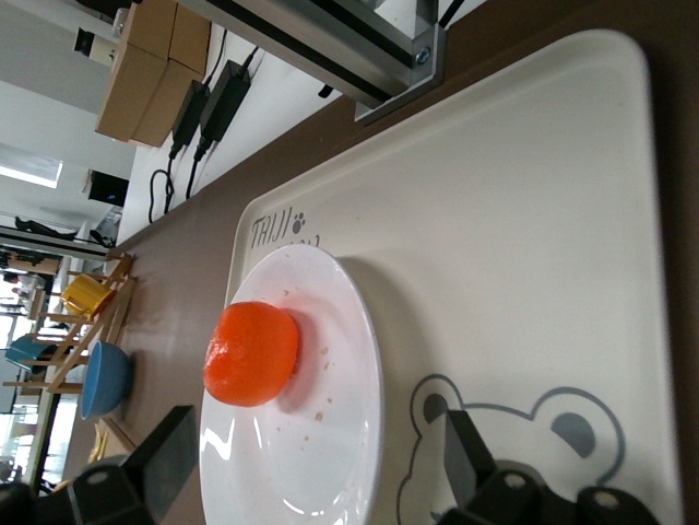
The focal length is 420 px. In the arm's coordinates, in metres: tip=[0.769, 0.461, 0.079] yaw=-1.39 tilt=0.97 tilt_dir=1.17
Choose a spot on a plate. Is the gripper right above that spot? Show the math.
Plate: at (328, 459)
Going straight down, the gripper lands at: (449, 417)
Gap right in the image ≈ -0.092 m
Gap up in the image ≈ -0.024 m
Image right, in the arm's axes = (cos(yaw), sin(yaw)) = (cos(-1.39), sin(-1.39)) = (0.180, -0.984)
Image up, in the arm's axes = (-sin(yaw), cos(yaw)) = (0.984, 0.180)
Move = gap right * image right + gap up * image up = -0.092 * (0.180, -0.984) + (-0.024) * (0.984, 0.180) = (-0.040, 0.086) m
New position = tip + move = (0.769, 0.461) + (-0.040, 0.086) = (0.729, 0.547) m
Length of the move = sqrt((-0.040)^2 + 0.086^2) = 0.095 m
Lined up (within 0.02 m)? 0.095 >= 0.02, so no
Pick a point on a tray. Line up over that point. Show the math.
Tray: at (524, 252)
Going straight down, the gripper lands at: (449, 417)
Gap right in the image ≈ 0.053 m
Gap up in the image ≈ 0.072 m
Image right, in the arm's axes = (cos(yaw), sin(yaw)) = (cos(-1.39), sin(-1.39)) = (0.180, -0.984)
Image up, in the arm's axes = (-sin(yaw), cos(yaw)) = (0.984, 0.180)
Move = gap right * image right + gap up * image up = 0.053 * (0.180, -0.984) + 0.072 * (0.984, 0.180) = (0.080, -0.039) m
New position = tip + move = (0.769, 0.461) + (0.080, -0.039) = (0.849, 0.422) m
Length of the move = sqrt(0.080^2 + (-0.039)^2) = 0.089 m
Lined up before the move (within 0.02 m)? 0.089 >= 0.02, so no
